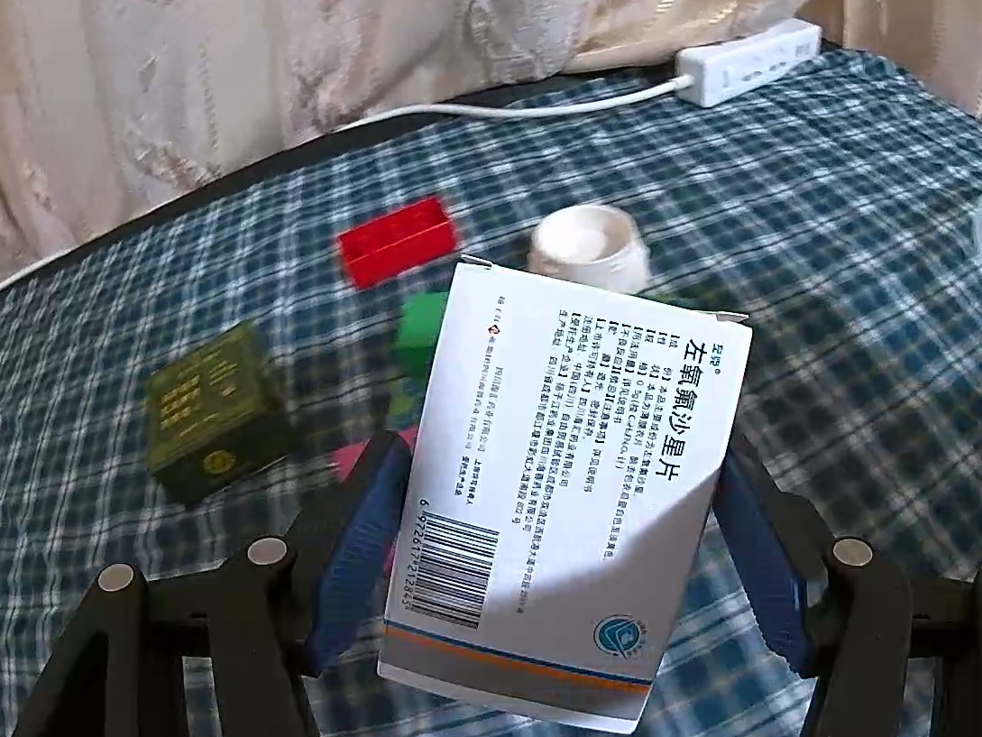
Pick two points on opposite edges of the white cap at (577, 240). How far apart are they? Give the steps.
Physical size ≈ 5.7 cm
Opposite edges: (535, 231), (647, 257)
Size in the image = √((647 - 535)² + (257 - 231)²) = 115 px
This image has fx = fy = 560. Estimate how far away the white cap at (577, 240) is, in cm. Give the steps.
Distance = focal length × physical size / size in the image = 560 × 5.7 / 115 = 27.8 cm
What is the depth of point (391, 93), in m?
0.45
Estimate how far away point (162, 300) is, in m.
0.31
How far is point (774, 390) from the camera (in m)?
0.22
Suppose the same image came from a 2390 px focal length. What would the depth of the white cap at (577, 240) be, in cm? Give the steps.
Distance = focal length × physical size / size in the image = 2390 × 5.7 / 115 = 118.5 cm
